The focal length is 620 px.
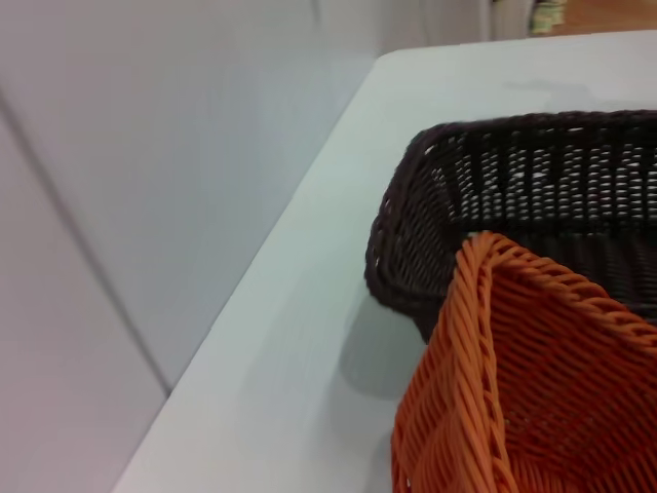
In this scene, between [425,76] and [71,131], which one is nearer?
[71,131]

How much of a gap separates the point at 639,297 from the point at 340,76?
431 millimetres

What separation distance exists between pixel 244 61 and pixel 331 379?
11.13 inches

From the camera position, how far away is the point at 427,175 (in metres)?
0.50

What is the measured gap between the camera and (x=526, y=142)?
0.50m

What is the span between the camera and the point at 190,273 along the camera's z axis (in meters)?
0.49

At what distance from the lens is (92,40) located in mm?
380

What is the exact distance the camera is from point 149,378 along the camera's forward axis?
44.9 cm

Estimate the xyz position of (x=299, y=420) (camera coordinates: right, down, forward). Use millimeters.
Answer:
(-15, 117, 427)

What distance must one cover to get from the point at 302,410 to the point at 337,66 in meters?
0.44

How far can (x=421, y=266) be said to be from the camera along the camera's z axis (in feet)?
1.53

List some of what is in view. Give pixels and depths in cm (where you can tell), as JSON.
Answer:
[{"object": "orange basket", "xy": [534, 380]}, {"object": "table", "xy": [308, 308], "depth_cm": 51.0}, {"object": "grey wall", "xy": [154, 154], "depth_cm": 43.9}, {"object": "brown basket", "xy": [513, 175], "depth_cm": 50.9}]

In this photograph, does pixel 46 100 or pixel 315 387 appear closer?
pixel 46 100

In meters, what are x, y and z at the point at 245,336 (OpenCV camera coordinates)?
(-0.061, 0.070, 0.503)

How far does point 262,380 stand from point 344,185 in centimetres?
25.0

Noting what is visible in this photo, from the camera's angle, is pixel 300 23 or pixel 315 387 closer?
pixel 315 387

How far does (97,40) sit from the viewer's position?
383 millimetres

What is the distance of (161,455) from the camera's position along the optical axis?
1.415 feet
